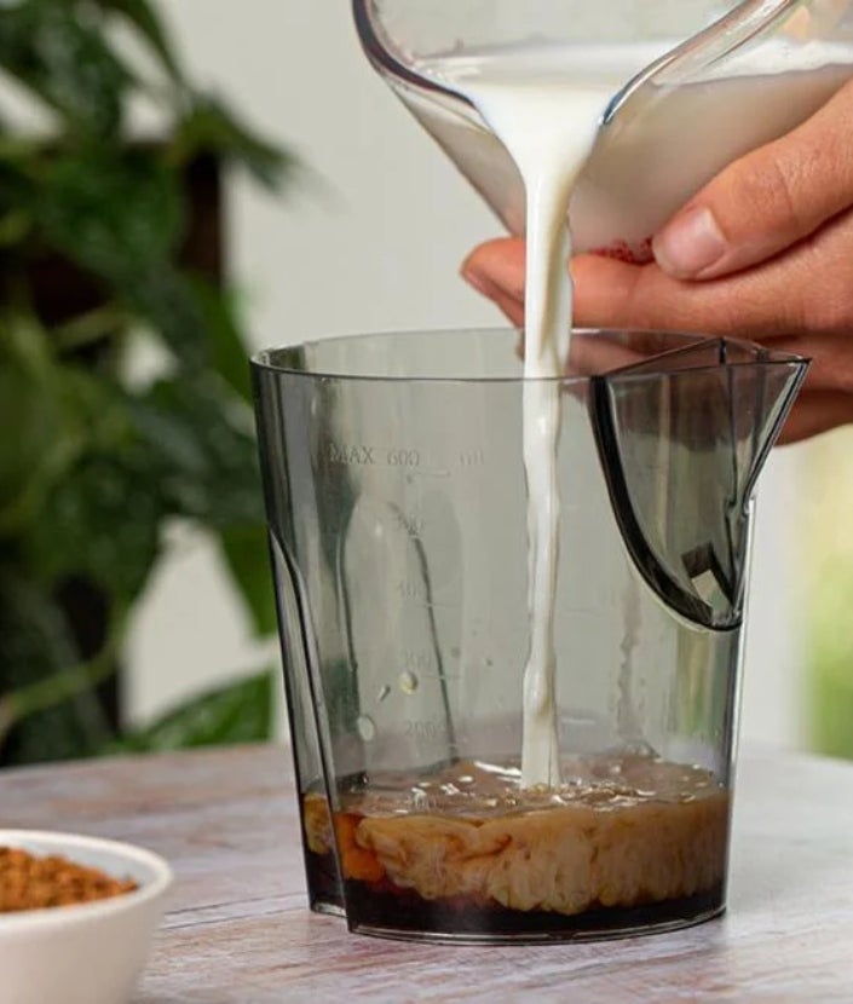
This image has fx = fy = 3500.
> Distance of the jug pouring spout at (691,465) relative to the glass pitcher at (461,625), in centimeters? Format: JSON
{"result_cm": 5.8}
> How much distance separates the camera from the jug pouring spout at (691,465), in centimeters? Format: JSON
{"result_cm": 71.9}
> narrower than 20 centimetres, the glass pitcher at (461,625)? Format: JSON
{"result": true}
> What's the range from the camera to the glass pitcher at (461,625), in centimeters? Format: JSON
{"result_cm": 71.3}
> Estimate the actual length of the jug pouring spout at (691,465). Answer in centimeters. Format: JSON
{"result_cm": 5.7}
